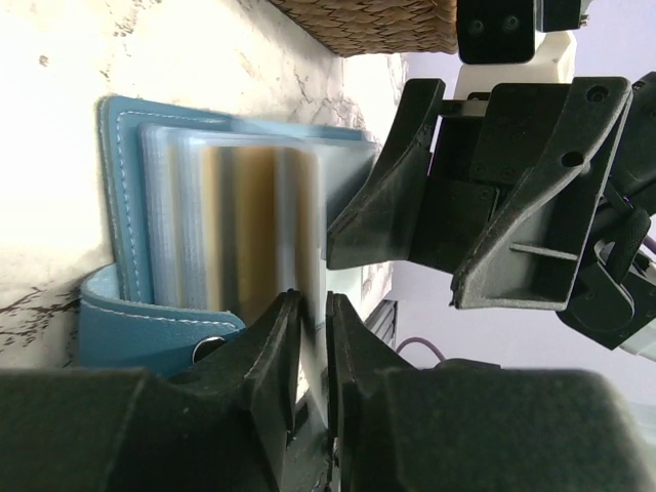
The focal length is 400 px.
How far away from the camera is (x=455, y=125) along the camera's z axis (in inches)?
8.86

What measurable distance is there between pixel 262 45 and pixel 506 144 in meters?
0.124

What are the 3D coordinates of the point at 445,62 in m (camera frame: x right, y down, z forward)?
(0.190, -0.315, 0.665)

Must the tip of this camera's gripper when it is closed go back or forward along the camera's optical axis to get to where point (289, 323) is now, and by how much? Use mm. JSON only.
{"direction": "back", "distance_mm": 28}

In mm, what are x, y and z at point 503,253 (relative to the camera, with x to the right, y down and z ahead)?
(63, 1, 147)

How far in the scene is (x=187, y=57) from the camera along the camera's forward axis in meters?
0.126

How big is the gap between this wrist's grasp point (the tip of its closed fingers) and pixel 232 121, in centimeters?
7.4

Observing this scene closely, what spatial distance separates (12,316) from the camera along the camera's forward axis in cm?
8.1

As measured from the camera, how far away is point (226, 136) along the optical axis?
0.126m

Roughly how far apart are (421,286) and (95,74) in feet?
2.164

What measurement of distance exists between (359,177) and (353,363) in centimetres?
11.9

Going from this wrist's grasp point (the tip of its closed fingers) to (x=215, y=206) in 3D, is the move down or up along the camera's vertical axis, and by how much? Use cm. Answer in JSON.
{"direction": "up", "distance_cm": 3.3}

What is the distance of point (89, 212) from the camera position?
0.097 metres

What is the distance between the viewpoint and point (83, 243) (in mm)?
96

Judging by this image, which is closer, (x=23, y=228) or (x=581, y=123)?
(x=23, y=228)

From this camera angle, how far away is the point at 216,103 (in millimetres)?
144

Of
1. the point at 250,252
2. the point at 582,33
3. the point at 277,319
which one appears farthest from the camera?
the point at 582,33

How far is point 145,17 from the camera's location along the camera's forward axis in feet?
0.353

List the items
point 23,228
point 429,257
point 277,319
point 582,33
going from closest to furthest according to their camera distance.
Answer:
point 23,228 < point 277,319 < point 429,257 < point 582,33

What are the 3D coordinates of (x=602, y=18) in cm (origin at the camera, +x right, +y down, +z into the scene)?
(41.0, -35.1, 60.2)

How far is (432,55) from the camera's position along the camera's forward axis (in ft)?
2.188

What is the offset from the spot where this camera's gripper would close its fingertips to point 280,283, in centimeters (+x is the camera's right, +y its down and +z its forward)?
(-1.4, -0.6, 1.2)

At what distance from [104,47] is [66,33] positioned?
0.033 ft

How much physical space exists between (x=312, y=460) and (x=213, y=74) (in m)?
0.280

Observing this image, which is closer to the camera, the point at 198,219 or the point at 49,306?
the point at 49,306

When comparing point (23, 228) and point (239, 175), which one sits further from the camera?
point (239, 175)

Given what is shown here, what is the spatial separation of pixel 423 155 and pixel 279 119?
0.075 metres
